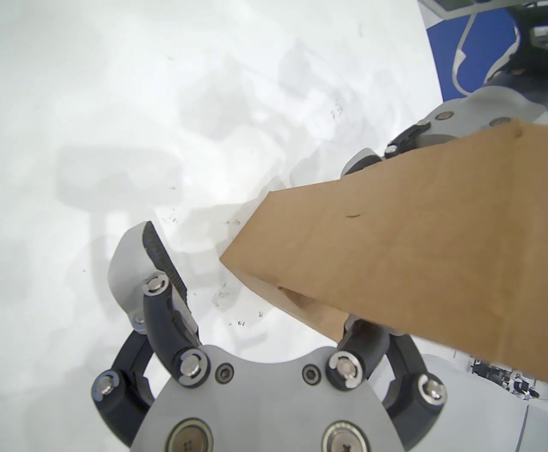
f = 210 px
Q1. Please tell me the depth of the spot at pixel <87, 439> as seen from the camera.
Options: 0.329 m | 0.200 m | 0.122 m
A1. 0.122 m

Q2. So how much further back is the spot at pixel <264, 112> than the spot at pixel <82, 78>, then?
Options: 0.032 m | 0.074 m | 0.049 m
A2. 0.074 m

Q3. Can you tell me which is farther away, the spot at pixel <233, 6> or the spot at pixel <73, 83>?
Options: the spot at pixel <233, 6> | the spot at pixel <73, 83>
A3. the spot at pixel <233, 6>

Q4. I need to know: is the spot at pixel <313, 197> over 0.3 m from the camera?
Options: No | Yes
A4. No

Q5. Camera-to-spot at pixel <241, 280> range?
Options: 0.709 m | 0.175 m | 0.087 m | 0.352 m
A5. 0.175 m

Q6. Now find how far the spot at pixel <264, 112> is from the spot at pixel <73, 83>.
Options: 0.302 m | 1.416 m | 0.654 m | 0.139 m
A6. 0.139 m

